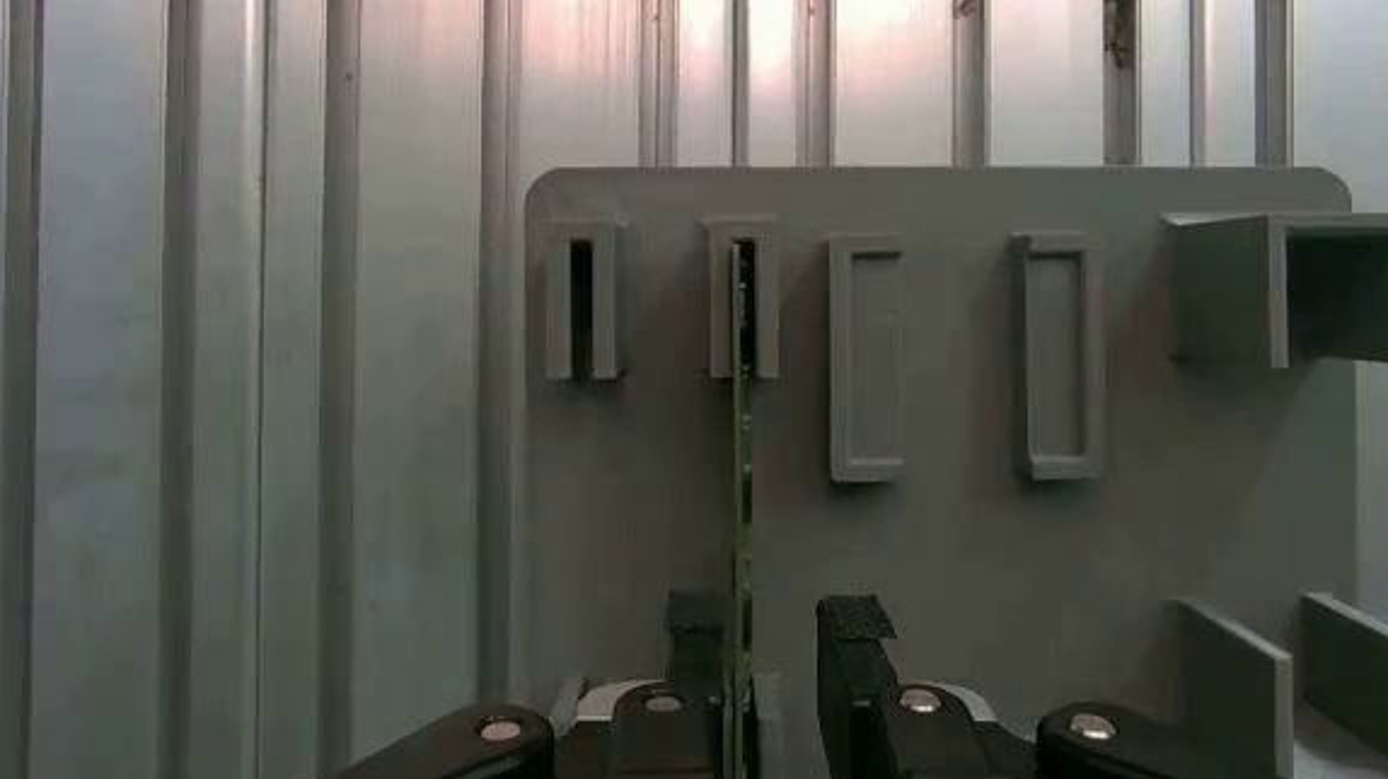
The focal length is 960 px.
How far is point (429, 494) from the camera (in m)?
0.238
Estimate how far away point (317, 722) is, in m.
0.236
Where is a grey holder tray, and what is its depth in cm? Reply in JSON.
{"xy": [1055, 395], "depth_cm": 22.7}
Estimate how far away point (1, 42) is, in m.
0.239
